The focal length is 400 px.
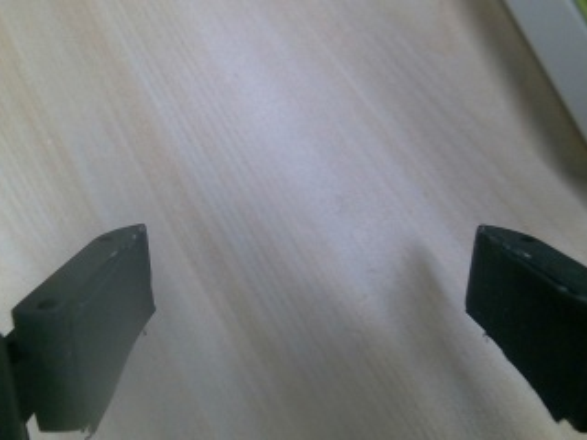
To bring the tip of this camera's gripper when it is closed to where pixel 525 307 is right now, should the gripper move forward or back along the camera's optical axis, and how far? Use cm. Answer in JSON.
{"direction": "back", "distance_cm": 3.5}

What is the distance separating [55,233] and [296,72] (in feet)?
0.311

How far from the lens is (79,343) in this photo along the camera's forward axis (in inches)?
2.51

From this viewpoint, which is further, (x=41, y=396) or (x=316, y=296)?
(x=316, y=296)

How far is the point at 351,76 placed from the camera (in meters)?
0.133

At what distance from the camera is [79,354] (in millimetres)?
64

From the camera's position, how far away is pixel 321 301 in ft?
0.396

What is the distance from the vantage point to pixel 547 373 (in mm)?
73

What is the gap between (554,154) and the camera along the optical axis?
0.421 feet

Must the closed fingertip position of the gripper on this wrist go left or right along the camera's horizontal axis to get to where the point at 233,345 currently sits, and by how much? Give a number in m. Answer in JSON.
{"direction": "left", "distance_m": 0.021}

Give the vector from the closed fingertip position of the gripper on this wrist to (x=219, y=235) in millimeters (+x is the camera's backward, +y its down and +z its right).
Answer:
(-12, -2, -27)

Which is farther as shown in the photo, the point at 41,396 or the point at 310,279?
the point at 310,279

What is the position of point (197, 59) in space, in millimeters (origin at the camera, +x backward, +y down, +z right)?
(-135, -55, -33)

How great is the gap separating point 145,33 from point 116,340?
0.355 feet

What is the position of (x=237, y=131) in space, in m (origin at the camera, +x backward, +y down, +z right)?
(-0.130, -0.029, -0.018)

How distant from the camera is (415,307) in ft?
0.395

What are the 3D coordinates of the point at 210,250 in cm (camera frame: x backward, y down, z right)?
(-12.4, 0.9, -2.6)

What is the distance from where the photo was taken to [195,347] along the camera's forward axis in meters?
0.119

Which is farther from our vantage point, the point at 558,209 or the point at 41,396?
the point at 558,209

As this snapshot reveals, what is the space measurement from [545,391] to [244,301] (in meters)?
0.077

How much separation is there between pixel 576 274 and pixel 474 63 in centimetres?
8.8

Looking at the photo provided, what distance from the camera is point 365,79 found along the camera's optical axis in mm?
133

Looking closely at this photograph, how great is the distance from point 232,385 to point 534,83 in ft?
0.444

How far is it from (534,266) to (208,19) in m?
0.125

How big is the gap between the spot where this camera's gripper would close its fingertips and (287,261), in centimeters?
1.3
